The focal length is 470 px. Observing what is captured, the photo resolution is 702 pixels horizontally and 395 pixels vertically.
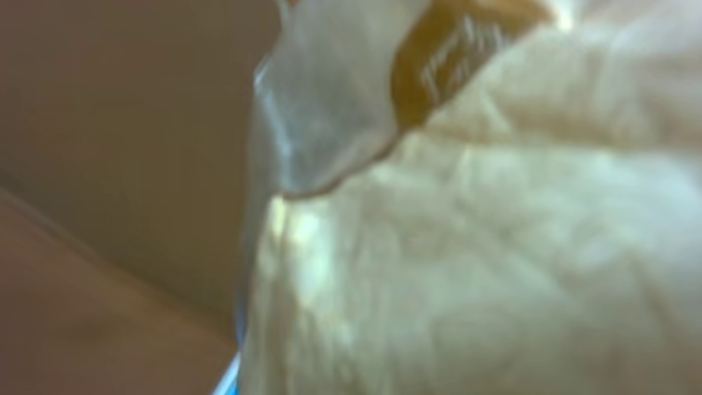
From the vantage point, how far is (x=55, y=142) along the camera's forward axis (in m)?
0.470

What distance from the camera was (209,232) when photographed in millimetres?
427

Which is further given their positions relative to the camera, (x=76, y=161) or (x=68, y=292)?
(x=76, y=161)

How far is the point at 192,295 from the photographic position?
1.526 ft

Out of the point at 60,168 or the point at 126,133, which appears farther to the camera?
the point at 60,168

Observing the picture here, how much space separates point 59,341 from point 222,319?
13.4cm

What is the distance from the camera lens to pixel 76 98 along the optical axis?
427 millimetres

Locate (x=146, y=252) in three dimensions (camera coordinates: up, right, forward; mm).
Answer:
(-57, -209, 483)

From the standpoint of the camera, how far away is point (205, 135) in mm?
378

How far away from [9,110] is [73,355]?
0.869 feet

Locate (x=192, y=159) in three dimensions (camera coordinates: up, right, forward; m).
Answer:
(0.031, -0.132, 0.396)

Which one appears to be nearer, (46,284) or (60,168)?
(46,284)

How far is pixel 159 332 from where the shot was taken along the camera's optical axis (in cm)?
42.1

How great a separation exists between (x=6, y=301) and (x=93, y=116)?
0.181m

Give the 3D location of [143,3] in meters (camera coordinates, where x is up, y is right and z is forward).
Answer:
(0.141, -0.150, 0.349)

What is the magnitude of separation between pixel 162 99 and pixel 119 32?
0.190 ft

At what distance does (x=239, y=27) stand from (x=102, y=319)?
287 mm

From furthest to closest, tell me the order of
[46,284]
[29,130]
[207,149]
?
1. [29,130]
2. [46,284]
3. [207,149]

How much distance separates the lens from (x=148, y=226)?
46.3 centimetres

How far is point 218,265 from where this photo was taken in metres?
0.442

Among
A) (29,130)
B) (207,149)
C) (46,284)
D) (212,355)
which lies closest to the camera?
(207,149)

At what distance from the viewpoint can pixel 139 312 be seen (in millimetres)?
434

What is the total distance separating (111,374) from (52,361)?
0.048m
